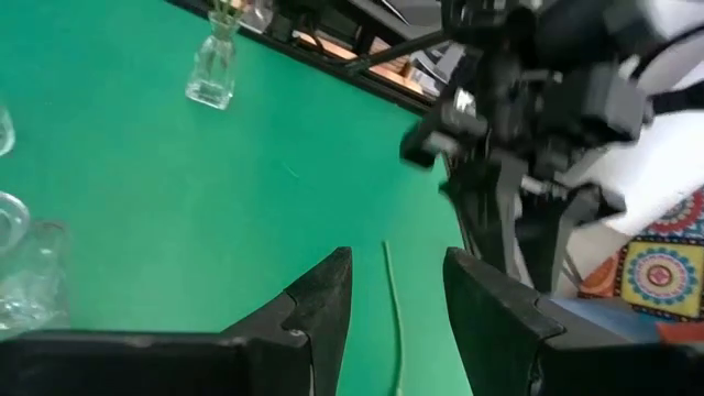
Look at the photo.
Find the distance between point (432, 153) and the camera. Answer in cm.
24.9
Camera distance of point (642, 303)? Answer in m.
1.658
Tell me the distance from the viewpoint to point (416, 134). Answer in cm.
24.9
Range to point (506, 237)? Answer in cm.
23.2
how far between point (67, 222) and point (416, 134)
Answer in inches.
11.7
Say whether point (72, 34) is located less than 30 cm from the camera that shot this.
no
